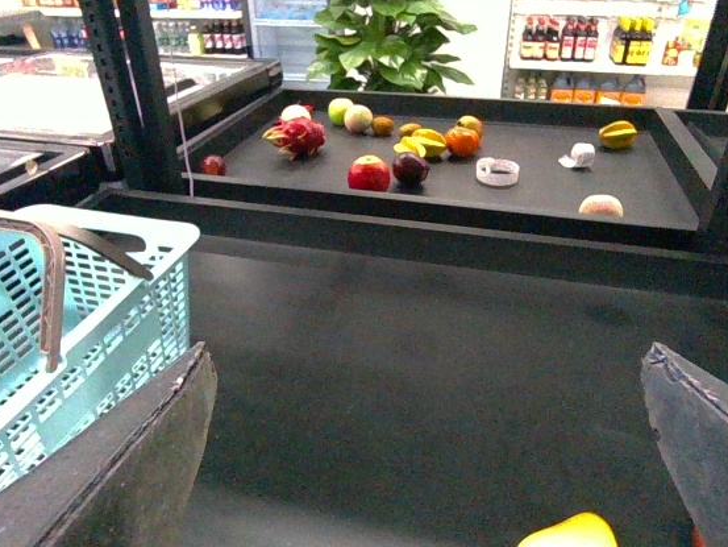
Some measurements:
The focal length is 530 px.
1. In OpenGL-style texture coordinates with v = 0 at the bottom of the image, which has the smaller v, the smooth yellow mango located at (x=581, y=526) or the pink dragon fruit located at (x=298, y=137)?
the smooth yellow mango
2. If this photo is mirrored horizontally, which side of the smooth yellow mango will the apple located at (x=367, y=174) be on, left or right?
right
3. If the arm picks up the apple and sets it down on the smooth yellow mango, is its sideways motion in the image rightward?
yes
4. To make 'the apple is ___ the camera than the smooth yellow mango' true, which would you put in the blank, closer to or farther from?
farther from
